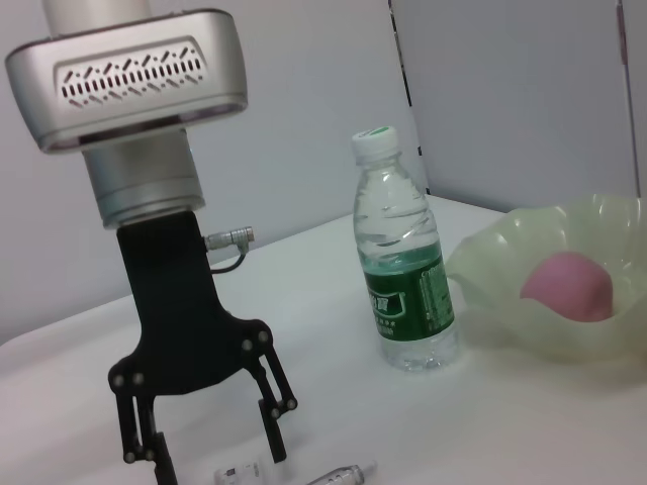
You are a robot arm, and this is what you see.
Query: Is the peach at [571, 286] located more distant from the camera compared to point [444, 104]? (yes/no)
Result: No.
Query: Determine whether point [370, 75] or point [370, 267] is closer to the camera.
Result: Point [370, 267].
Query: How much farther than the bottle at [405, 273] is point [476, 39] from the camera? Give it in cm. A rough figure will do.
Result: Approx. 27 cm.
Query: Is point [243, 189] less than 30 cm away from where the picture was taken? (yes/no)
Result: No.
